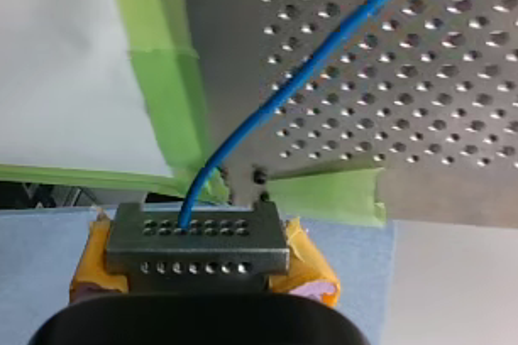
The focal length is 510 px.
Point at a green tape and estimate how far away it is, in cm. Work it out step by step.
Position in the image: (332, 197)
Opposite edges: (271, 197), (374, 197)
Size in pixels = 374 − 271 = 103 px
Real size ≈ 7.5 cm
Depth = focal length × real size / size in pixels = 510 × 7.5 / 103 = 37.1 cm
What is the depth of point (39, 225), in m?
0.453
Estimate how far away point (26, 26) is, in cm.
32.6
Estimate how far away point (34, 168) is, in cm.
45.3
